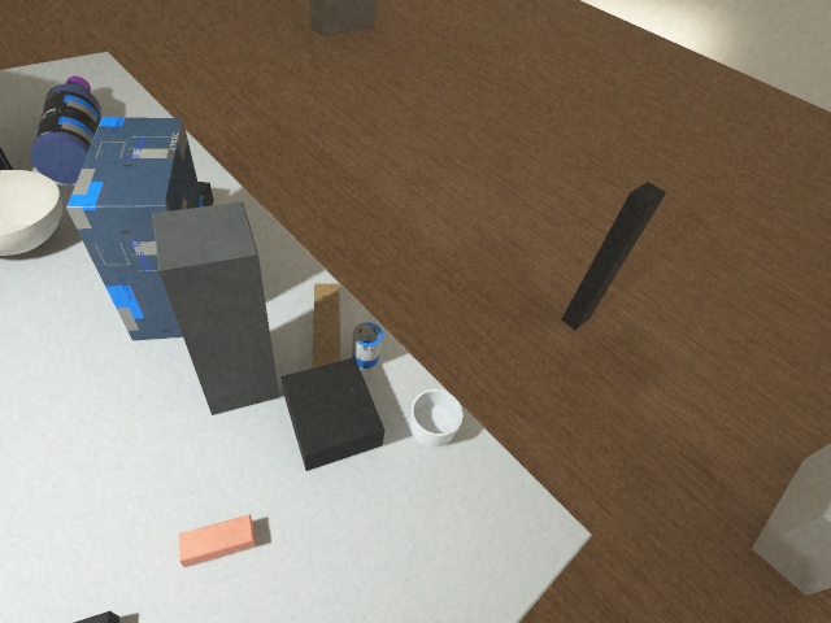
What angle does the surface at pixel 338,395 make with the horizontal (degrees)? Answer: around 0 deg
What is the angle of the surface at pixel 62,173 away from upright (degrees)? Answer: around 0 deg
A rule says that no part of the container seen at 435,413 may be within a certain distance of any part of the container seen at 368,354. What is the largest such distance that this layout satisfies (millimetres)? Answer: around 63 mm
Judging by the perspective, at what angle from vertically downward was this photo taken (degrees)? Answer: around 41 deg
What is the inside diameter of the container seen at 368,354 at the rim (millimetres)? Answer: around 22 mm
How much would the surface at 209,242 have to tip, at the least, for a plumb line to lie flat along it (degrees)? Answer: around 90 deg
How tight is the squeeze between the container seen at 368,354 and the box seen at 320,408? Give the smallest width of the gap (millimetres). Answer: around 9 mm
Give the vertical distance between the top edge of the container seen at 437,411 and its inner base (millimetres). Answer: around 22 mm
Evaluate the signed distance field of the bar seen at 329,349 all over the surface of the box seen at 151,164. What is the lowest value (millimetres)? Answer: around 110 mm
